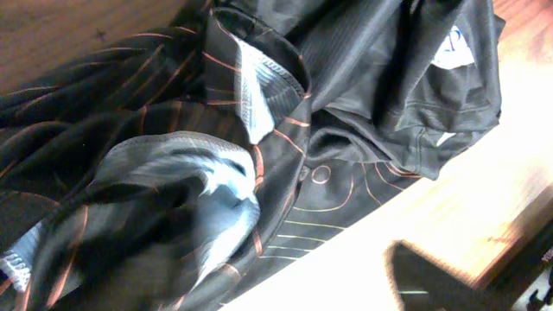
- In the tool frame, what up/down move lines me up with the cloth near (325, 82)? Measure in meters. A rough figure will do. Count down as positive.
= -0.03
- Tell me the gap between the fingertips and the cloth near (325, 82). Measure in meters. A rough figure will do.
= 0.13
